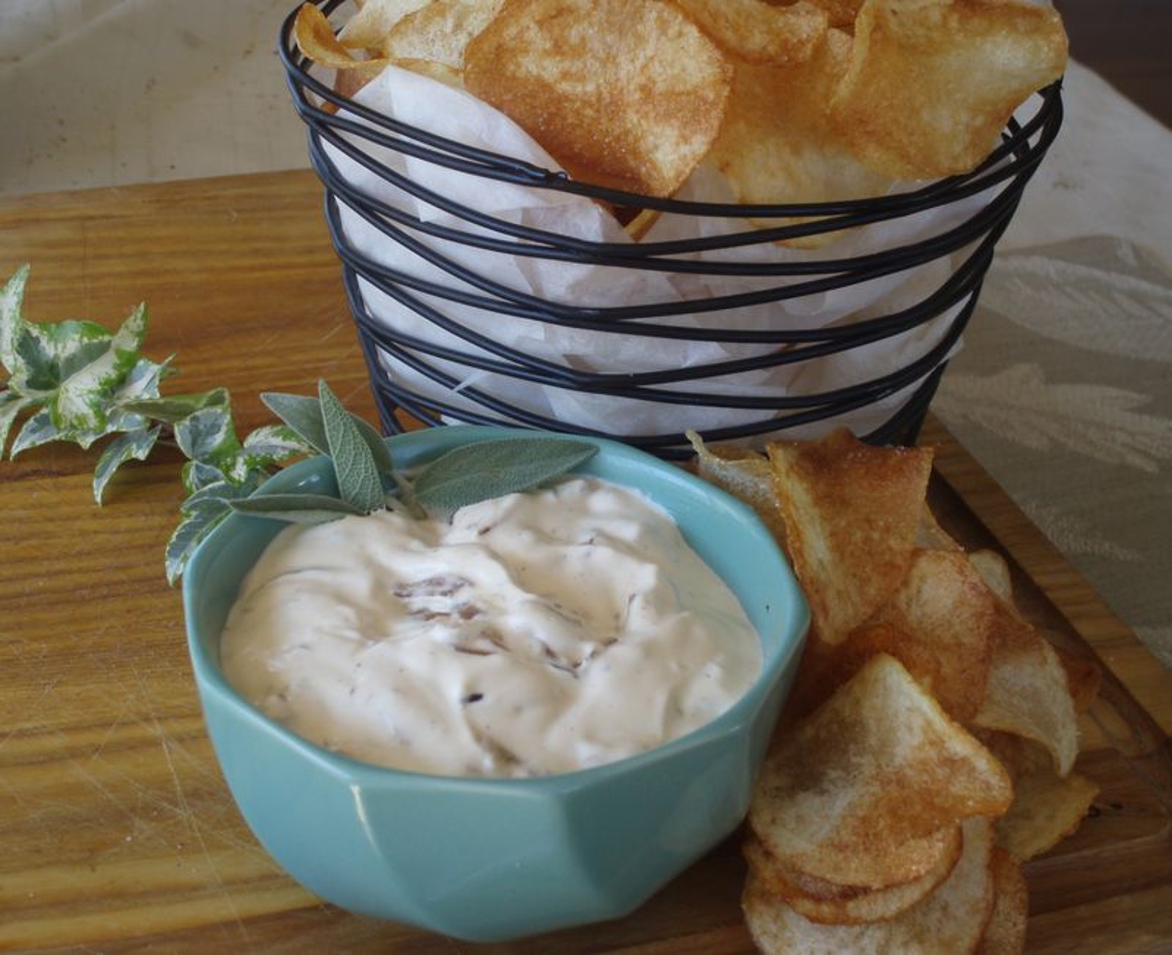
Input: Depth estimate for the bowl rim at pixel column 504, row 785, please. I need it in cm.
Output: Approximately 45cm.
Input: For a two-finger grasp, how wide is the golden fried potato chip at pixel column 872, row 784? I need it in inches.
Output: That'd be about 2in.
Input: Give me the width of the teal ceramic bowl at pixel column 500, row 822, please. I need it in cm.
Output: 11cm
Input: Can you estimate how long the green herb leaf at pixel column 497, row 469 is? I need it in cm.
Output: I'd guess 4cm.
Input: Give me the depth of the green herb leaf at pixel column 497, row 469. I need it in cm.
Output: Approximately 54cm.
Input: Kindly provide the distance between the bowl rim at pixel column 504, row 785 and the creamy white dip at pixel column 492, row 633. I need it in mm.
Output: I get 43mm.
